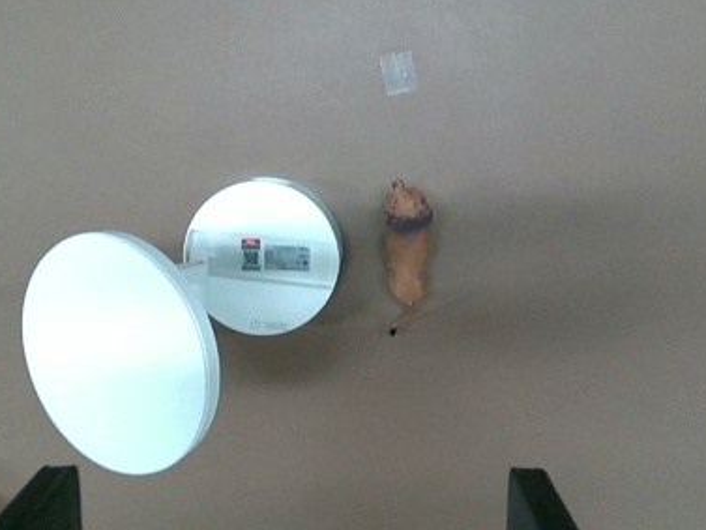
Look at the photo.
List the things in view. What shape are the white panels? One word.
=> Round
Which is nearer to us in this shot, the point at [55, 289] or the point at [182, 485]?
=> The point at [55, 289].
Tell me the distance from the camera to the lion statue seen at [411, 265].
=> 513 millimetres.
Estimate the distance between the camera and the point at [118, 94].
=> 549 millimetres.
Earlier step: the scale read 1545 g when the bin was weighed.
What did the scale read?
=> 1545 g
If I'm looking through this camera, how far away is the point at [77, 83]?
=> 549 millimetres.
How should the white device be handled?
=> Grip it gently by the rim and avoid straining the joint between its two discs.
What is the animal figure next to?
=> The animal figure is next to the white device with two discs.
